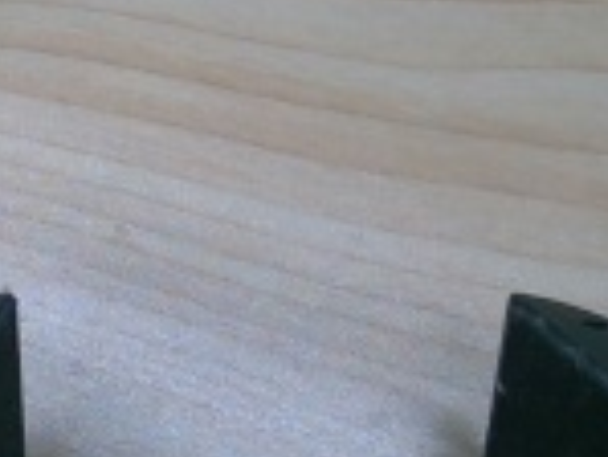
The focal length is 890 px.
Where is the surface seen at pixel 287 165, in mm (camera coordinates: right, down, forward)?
(-3, -9, 133)

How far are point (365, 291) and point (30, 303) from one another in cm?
4.5

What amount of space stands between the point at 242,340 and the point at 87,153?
0.127 feet

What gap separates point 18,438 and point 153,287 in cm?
2.9

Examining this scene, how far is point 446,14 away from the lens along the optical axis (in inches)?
6.12

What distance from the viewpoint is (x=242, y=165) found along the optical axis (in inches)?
5.21

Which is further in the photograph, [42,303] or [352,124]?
[352,124]

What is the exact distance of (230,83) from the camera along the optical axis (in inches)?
5.59

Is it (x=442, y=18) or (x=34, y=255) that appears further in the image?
(x=442, y=18)

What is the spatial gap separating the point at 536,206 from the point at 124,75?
0.07 m

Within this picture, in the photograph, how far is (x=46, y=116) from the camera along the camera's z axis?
134mm

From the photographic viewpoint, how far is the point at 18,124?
0.436 feet

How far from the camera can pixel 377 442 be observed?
0.11 metres

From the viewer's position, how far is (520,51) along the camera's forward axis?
15.2cm

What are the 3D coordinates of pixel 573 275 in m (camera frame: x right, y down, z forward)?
(0.036, 0.007, 0.127)

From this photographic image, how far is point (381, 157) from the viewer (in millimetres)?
136

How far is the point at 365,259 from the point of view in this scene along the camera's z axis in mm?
125

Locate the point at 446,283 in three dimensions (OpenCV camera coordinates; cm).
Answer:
(1.9, 0.8, 12.4)

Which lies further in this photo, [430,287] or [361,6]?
[361,6]

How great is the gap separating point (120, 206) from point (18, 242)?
0.01 metres
